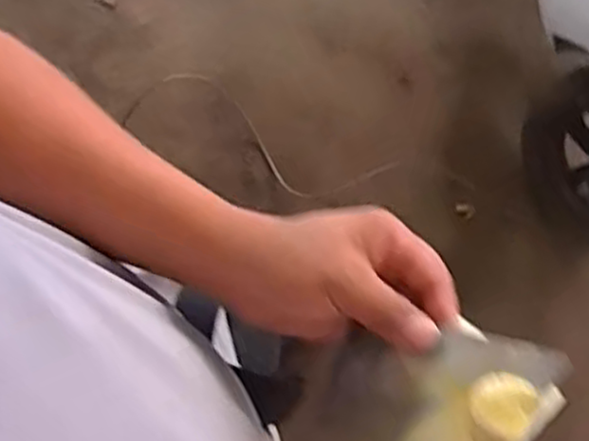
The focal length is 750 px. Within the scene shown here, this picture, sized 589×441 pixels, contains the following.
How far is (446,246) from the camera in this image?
1.589m

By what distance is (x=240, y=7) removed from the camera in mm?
1702

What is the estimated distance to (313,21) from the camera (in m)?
1.692

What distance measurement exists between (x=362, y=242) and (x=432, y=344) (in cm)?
6.9

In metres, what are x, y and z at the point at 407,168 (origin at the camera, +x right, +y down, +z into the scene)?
(0.244, -0.111, 1.604)

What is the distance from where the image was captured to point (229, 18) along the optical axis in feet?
5.584

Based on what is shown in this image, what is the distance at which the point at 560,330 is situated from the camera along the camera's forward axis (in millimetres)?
1512

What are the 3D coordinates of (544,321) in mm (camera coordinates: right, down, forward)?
(523, 212, 1530)

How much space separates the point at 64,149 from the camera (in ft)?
1.363

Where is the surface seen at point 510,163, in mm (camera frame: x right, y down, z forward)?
(448, -117, 1528)

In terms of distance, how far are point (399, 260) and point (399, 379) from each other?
0.222 ft

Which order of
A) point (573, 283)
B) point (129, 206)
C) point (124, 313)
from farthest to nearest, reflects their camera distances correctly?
point (573, 283) > point (129, 206) > point (124, 313)

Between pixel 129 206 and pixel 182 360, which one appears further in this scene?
pixel 129 206

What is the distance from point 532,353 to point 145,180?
0.229m

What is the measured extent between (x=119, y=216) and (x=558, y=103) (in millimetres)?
1223

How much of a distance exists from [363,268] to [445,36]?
4.362 ft

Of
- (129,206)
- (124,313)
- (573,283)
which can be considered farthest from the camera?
(573,283)

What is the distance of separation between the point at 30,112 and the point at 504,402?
28.9cm

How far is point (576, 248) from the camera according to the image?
1.509 meters

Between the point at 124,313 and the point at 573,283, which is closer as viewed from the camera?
the point at 124,313

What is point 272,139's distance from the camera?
1668 mm

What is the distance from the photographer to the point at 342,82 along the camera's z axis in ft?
5.487
